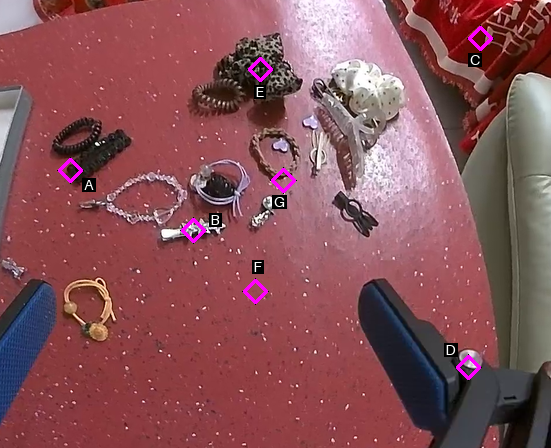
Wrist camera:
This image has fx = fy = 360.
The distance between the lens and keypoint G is 0.379 meters.
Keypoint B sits 0.343 meters from the camera.
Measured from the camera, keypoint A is 0.350 meters away.
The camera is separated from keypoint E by 0.384 meters.
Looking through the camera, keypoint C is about 0.779 meters away.
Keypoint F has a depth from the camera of 0.341 meters.
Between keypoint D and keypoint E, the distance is 0.381 meters.
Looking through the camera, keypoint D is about 0.073 meters away.
